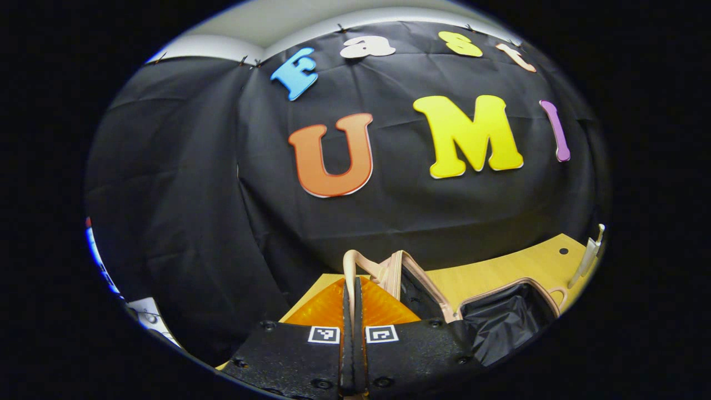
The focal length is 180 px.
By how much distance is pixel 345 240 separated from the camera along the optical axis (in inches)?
24.44

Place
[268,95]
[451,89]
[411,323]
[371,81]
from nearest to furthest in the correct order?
1. [411,323]
2. [451,89]
3. [371,81]
4. [268,95]

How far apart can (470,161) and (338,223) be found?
506 millimetres

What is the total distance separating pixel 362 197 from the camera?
0.579 m

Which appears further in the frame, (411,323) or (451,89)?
(451,89)

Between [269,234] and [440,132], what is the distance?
76.4 cm

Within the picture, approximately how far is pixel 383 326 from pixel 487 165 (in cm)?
59.2

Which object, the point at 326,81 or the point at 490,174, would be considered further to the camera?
the point at 326,81

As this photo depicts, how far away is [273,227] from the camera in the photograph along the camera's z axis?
65.7cm

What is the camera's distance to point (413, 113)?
19.02 inches

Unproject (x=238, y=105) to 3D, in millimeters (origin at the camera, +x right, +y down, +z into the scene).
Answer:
(-576, -544, 603)

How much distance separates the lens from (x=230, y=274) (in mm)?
465

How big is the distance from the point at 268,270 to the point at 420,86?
967mm

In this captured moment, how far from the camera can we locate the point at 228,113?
554 millimetres

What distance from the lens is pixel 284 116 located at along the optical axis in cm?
61.6

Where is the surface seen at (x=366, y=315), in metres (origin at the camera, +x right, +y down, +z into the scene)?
(0.006, 0.071, 0.078)

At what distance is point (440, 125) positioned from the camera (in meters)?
0.463

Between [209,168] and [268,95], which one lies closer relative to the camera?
[209,168]

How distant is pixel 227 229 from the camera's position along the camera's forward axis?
1.657 feet

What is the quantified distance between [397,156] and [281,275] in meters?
0.710

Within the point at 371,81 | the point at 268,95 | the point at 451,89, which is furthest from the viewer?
the point at 268,95

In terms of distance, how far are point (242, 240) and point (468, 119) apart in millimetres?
928

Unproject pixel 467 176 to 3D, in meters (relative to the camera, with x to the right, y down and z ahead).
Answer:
(0.355, -0.088, 0.466)
